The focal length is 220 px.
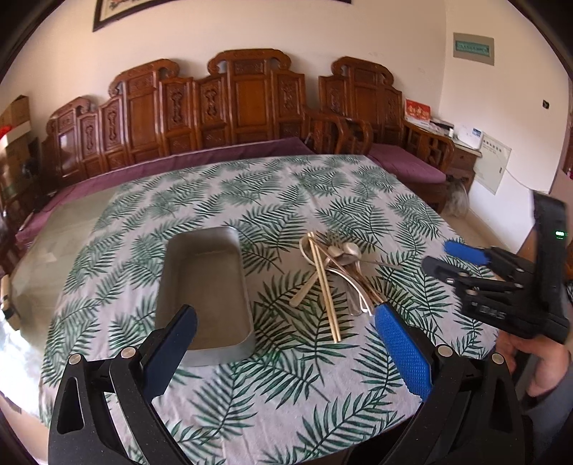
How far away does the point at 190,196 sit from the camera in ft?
1.766

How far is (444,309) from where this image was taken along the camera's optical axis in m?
0.293

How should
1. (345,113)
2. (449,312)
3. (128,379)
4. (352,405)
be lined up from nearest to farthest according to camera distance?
(128,379) < (352,405) < (449,312) < (345,113)

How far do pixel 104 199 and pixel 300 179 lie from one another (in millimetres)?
667

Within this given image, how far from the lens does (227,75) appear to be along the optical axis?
1.018 meters

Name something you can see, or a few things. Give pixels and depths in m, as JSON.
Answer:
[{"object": "grey metal tray", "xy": [204, 286], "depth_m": 0.326}, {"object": "table", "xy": [382, 202], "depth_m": 0.536}]

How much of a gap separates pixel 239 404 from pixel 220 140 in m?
1.348

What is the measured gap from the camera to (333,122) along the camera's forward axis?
86.8 centimetres

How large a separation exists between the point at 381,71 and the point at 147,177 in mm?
1650

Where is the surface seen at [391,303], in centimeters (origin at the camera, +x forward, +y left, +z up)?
(31.0, -16.7, -9.5)

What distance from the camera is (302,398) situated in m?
0.209

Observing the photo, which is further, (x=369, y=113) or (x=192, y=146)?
(x=369, y=113)

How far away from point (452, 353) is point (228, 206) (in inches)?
19.73

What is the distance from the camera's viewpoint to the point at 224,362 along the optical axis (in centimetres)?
23.5

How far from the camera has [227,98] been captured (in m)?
1.094

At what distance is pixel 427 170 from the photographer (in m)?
1.045

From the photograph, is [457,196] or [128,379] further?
[457,196]

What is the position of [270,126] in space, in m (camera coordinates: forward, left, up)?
(1.239, 0.100, 0.730)
